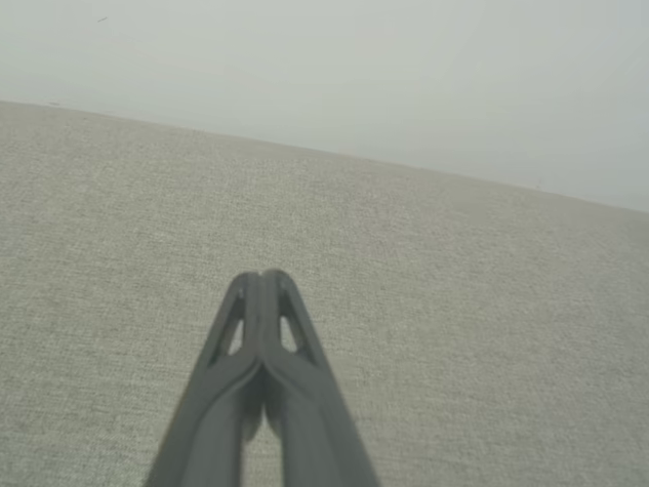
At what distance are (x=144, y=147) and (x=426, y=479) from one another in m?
0.331

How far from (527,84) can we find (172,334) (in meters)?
0.551

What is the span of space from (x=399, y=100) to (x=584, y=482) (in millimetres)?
490

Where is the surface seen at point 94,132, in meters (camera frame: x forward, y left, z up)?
(0.418, 0.196, 0.095)

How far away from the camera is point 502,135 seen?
0.660 meters

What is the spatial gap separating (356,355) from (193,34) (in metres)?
0.470

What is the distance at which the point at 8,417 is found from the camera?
190 millimetres

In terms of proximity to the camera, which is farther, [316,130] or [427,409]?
[316,130]

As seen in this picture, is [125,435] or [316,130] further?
[316,130]

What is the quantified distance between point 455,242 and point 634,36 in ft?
1.387

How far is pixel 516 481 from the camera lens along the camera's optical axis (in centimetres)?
22.2

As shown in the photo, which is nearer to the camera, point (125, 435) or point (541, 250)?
point (125, 435)

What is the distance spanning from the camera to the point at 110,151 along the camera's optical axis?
15.37 inches

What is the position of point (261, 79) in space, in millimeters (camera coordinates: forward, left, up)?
(609, 77, 199)

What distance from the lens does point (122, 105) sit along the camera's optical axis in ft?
2.035

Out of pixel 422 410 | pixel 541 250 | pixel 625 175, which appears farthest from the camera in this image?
pixel 625 175

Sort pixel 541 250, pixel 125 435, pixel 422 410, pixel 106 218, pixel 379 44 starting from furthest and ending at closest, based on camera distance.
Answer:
pixel 379 44 > pixel 541 250 > pixel 106 218 > pixel 422 410 > pixel 125 435

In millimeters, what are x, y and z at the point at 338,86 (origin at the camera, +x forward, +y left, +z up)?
(617, -16, 191)

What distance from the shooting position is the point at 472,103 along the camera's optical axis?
2.084ft

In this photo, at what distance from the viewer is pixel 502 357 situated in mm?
279

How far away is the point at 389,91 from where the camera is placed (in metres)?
0.624

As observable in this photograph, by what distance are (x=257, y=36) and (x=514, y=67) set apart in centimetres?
30.3

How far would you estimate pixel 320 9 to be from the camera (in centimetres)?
56.8
